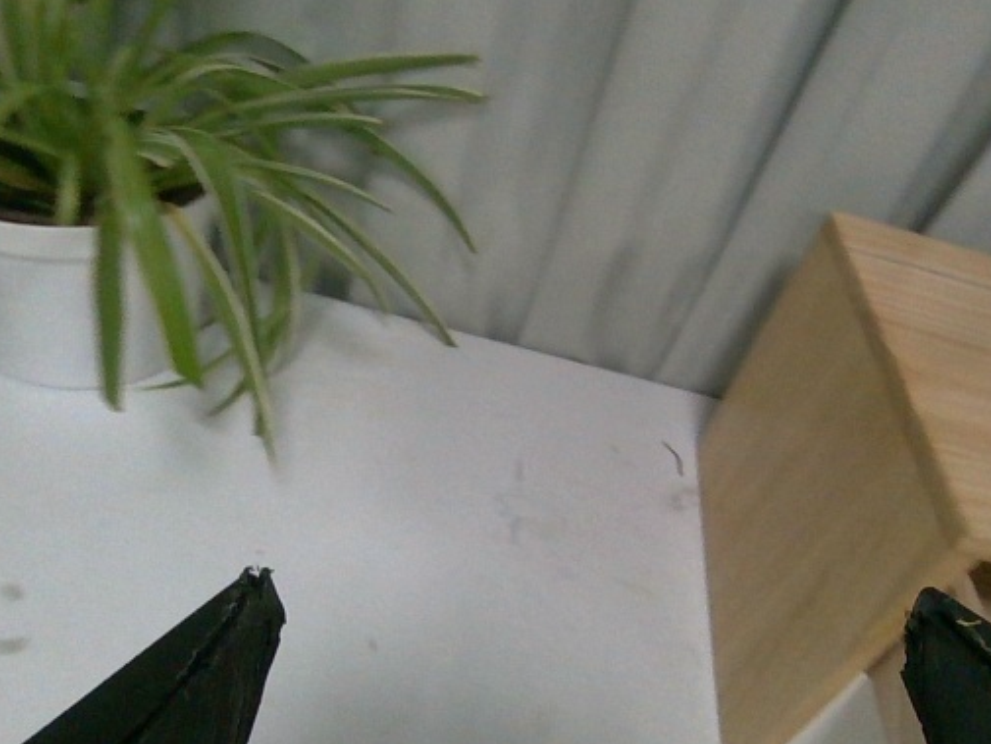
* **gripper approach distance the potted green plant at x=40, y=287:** 333 millimetres
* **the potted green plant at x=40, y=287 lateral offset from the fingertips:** 270 millimetres to the left
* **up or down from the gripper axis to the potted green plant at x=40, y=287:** down
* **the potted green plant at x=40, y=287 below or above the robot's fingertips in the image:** above
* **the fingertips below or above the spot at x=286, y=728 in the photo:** above
